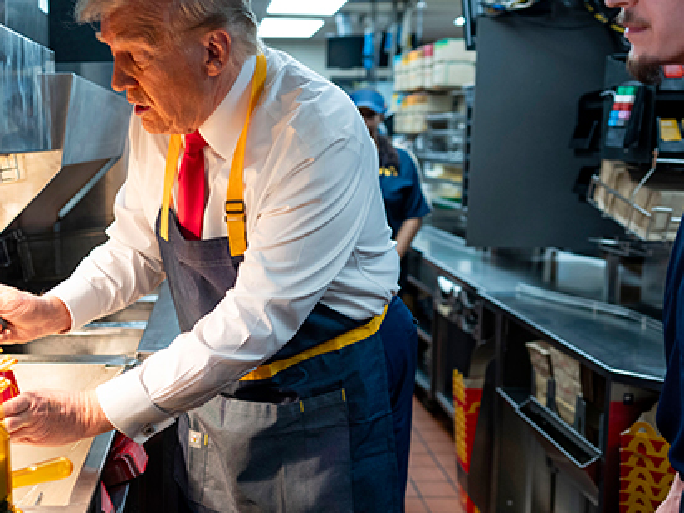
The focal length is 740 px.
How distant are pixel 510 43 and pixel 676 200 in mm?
1086

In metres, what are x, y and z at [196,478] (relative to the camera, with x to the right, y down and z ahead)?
(-0.29, 0.45, 1.48)

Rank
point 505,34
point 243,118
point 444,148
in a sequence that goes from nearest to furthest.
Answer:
point 243,118
point 505,34
point 444,148

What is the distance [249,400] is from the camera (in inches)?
55.6

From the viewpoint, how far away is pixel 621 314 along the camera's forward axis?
300cm

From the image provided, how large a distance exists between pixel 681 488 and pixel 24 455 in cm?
113

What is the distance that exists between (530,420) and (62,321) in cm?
186

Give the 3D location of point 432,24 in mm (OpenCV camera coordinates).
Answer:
(1291, -3375, 10809)

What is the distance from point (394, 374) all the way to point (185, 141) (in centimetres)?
69

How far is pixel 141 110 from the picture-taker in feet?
4.42

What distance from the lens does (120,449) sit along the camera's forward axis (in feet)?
4.31

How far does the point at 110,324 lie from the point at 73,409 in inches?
49.3

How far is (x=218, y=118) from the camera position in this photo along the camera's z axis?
1.39 m

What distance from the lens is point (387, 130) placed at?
732 centimetres

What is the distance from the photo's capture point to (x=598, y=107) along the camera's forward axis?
10.8ft

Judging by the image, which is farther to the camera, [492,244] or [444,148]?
[444,148]

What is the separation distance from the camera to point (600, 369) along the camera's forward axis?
2339mm

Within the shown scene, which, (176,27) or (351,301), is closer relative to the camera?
(176,27)

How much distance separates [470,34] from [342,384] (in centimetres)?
237

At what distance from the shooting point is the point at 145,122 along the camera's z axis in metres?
1.36

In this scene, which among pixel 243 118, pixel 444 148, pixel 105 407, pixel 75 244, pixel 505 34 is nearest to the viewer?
pixel 105 407

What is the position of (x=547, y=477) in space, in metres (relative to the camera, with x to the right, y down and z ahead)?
(0.76, 0.83, 2.95)

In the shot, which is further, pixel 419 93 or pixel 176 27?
pixel 419 93
